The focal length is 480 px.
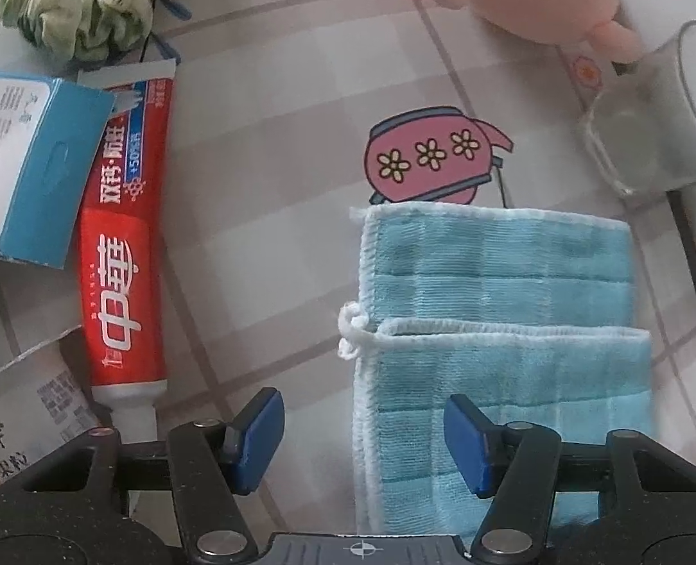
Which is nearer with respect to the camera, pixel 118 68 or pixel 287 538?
pixel 287 538

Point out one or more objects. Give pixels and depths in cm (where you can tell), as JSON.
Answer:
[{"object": "red toothpaste tube", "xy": [126, 247], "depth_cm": 14.6}, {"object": "table", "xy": [300, 80], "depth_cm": 18.3}, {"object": "white yogurt cup", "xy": [17, 420], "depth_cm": 11.3}, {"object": "clear plastic cup", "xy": [678, 118]}, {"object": "folded blue towel", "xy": [505, 317], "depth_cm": 18.3}]

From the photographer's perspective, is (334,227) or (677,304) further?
(677,304)

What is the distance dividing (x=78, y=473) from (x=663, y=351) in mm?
258

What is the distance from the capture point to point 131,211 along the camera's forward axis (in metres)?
0.149

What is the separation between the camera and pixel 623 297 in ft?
0.646

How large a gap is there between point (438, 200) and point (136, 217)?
117 mm

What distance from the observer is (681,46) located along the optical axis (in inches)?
5.71

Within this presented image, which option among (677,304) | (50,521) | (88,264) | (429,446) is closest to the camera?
(50,521)

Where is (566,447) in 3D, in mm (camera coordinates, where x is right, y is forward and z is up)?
(44, 86, -33)

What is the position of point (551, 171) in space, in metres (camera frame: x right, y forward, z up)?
(0.096, 0.209, 0.053)

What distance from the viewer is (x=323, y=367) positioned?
0.599ft

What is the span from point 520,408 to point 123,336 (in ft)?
0.475

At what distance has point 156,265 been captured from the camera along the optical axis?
0.155 m

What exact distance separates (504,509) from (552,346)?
0.126 meters

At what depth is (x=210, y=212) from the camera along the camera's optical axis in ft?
0.572

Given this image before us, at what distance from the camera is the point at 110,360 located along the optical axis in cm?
13.9

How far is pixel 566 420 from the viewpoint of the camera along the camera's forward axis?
0.177m
